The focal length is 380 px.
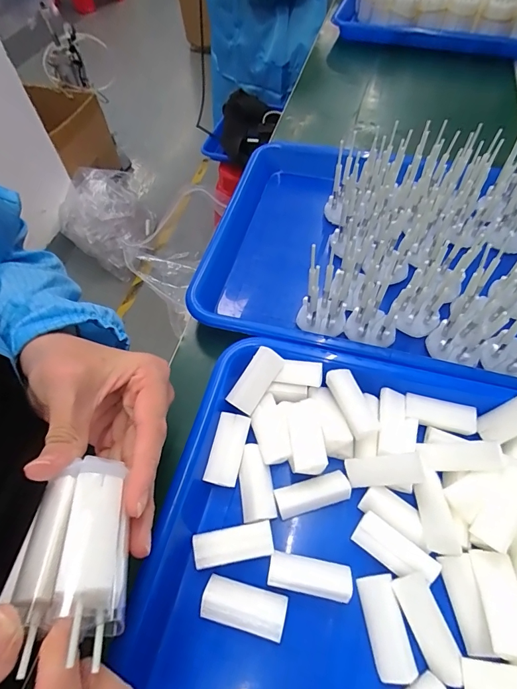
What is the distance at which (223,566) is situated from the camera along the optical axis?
0.729ft

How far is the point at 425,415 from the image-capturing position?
0.827ft

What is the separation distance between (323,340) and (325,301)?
43 millimetres

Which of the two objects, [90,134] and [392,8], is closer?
[392,8]

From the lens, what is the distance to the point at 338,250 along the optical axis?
351 millimetres

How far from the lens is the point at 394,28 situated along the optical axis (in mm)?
553

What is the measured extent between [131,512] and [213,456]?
0.084 m

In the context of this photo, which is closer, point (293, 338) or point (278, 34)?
point (293, 338)

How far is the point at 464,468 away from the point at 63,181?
4.579ft

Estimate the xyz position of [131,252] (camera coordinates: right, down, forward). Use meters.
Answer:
(-0.263, -0.190, 0.786)

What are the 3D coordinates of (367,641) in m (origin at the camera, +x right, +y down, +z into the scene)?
(0.058, 0.157, 0.200)

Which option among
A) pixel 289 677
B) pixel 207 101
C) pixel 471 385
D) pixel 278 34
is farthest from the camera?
pixel 207 101

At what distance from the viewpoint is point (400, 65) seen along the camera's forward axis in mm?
567

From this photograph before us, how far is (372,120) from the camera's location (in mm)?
480

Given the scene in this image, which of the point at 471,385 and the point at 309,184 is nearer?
the point at 471,385

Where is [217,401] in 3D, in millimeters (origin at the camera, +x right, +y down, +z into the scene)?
(-29, 40, 263)

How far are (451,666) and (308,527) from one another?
91 mm

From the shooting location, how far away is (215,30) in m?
1.028

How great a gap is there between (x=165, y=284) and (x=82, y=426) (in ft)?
2.083

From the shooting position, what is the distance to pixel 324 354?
0.885 feet

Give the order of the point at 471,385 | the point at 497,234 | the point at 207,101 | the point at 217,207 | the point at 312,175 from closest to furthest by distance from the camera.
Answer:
the point at 471,385, the point at 497,234, the point at 312,175, the point at 217,207, the point at 207,101

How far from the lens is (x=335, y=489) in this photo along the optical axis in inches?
9.18

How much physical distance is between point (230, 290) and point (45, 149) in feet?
3.865
